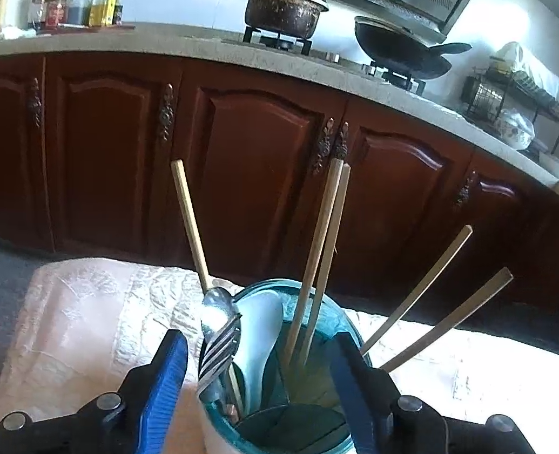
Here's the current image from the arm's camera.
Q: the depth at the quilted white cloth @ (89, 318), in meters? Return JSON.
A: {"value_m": 0.270}
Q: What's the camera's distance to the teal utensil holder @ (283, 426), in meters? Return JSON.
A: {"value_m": 0.193}
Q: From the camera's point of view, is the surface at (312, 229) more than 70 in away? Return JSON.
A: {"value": false}
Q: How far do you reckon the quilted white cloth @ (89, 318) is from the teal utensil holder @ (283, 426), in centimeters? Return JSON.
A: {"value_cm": 20.5}
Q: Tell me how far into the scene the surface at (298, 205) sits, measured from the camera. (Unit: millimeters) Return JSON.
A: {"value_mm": 902}
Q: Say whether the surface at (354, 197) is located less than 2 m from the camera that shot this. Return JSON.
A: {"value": true}
